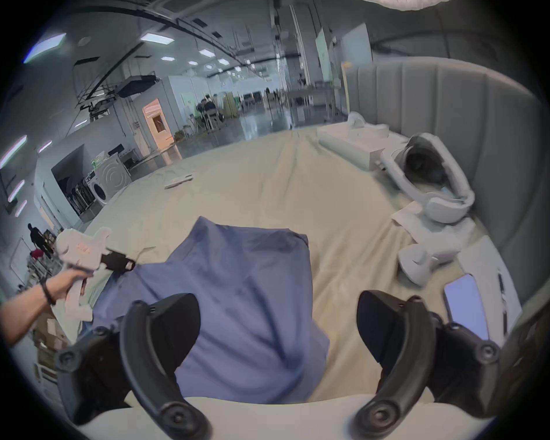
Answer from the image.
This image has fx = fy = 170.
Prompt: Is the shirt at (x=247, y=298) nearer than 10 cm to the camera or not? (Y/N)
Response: N.

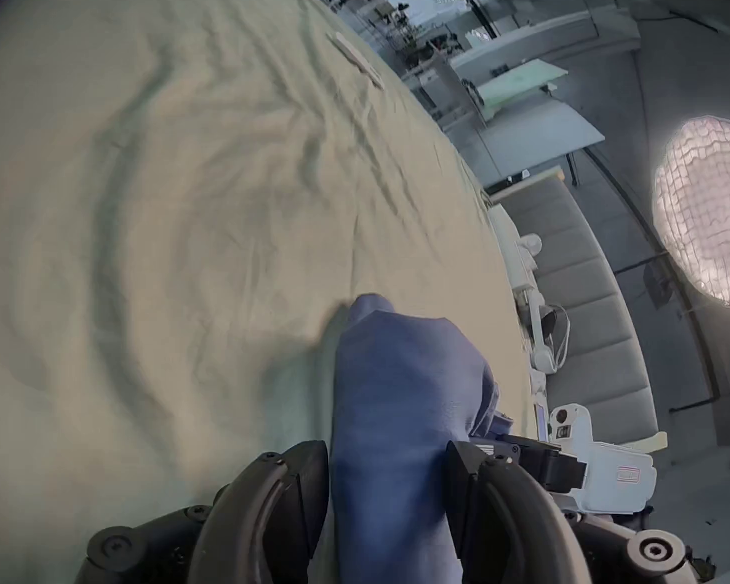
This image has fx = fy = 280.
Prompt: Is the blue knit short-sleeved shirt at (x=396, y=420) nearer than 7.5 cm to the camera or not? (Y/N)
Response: N.

